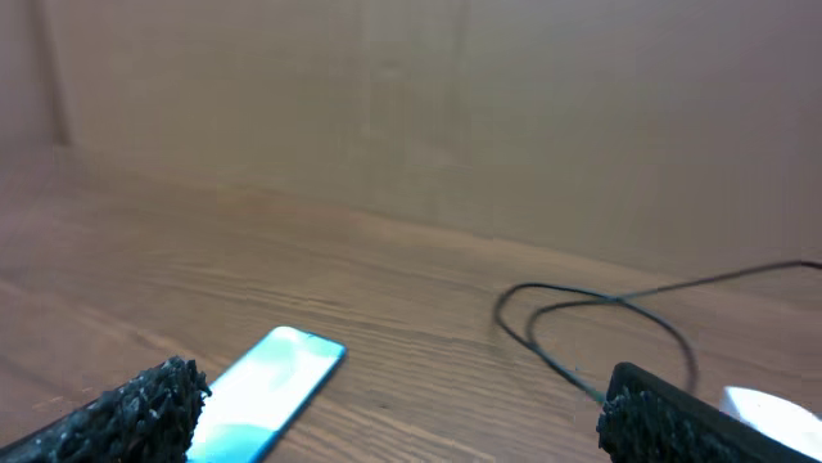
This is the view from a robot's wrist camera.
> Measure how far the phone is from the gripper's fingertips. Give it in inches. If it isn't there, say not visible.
10.7 inches
